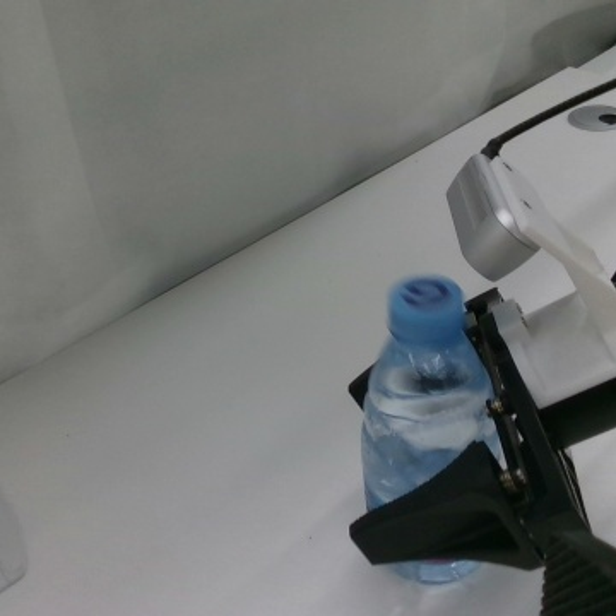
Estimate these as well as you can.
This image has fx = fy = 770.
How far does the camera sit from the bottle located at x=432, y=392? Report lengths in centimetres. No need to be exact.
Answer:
30 cm
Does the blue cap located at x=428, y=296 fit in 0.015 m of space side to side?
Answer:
no
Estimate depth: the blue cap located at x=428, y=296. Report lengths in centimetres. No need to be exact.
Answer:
30 cm
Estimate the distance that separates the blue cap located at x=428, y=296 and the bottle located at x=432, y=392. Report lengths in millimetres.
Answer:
38 mm
